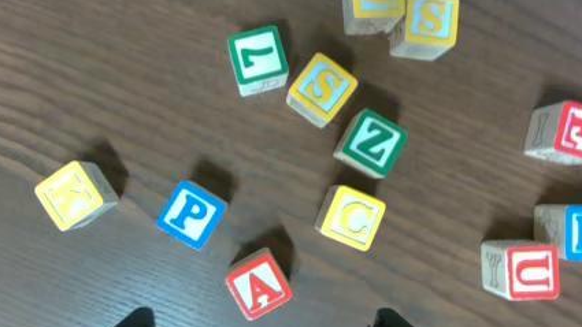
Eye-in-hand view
the spot at <519, 266> distance to camera = 26.2 centimeters
the spot at <523, 205> distance to camera = 29.5 centimeters
the block at <262, 285> distance to camera = 25.0 centimeters
the spot at <510, 77> distance to camera = 30.0 centimeters
the spot at <482, 197> distance to camera = 29.4 centimeters
the spot at <412, 236> distance to camera = 28.9 centimeters
